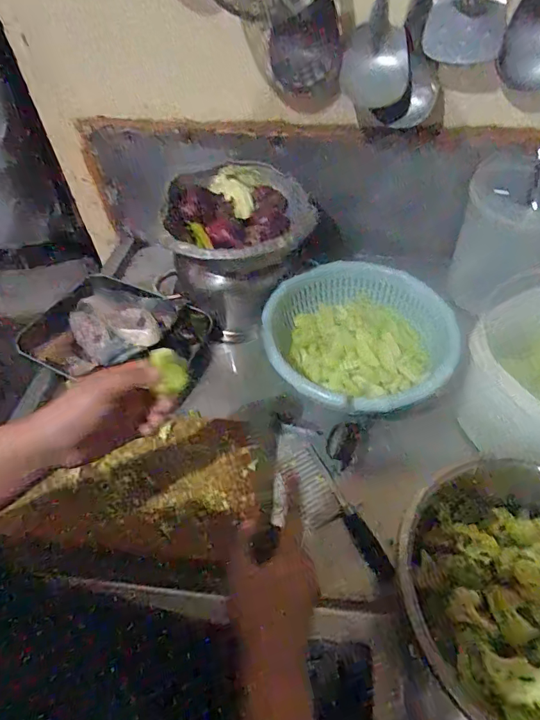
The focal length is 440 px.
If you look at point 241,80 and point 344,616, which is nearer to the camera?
point 344,616

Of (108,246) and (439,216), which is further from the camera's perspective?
(108,246)

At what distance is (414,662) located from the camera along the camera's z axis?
45.6 centimetres

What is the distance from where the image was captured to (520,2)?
1.753 feet

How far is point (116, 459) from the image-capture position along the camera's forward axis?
58.4 centimetres

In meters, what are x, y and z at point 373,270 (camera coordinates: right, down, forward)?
(0.171, -0.148, 0.709)

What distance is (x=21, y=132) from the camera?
120.9cm

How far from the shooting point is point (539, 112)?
637 millimetres

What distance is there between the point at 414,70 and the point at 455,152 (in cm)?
17.0

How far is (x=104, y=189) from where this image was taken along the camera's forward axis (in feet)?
2.78

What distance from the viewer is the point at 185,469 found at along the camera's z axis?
57.8cm

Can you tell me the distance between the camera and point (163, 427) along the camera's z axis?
59.3 cm

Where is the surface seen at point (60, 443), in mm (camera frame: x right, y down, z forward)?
(-164, 65, 364)

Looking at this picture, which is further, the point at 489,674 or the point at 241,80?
the point at 241,80

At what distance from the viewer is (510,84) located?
0.58 metres

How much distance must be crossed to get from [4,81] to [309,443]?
118.7 centimetres

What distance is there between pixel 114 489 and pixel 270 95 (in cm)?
61.2

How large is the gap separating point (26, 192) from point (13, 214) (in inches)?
4.98

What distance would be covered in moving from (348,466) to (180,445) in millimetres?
225

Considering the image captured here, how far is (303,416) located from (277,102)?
491 mm

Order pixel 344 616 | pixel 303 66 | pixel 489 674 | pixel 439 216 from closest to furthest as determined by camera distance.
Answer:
1. pixel 489 674
2. pixel 344 616
3. pixel 303 66
4. pixel 439 216

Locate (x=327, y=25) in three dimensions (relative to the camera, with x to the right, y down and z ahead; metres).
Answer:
(0.078, -0.457, 0.569)

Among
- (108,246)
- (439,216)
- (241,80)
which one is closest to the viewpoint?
(241,80)
